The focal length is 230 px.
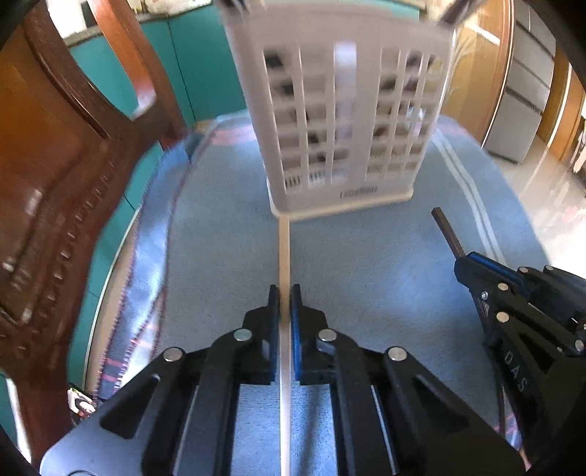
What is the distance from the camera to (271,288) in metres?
0.129

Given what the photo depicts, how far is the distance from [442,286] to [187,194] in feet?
0.715

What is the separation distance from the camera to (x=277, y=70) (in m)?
0.080

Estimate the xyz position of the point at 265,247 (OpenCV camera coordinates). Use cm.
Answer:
(-1.2, 0.7, 15.4)

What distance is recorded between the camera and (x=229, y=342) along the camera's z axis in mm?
74

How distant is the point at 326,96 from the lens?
93mm

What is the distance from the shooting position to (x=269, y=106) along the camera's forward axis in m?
0.094

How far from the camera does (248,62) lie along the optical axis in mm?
74

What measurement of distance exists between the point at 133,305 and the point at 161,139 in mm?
158

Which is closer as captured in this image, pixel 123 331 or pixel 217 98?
pixel 123 331

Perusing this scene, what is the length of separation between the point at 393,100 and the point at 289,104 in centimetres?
5.9

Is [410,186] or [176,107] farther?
[176,107]

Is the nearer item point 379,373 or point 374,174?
point 379,373

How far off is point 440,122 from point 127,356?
1.372 ft

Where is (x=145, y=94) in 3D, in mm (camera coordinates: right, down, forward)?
(-143, -148, 167)

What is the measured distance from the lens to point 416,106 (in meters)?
0.100

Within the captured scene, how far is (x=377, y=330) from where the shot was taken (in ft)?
0.382

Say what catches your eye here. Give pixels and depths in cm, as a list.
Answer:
- bench (220,227): 16.6 cm
- pale wooden stick (284,253): 15.1 cm
- white holder (341,121): 10.6 cm
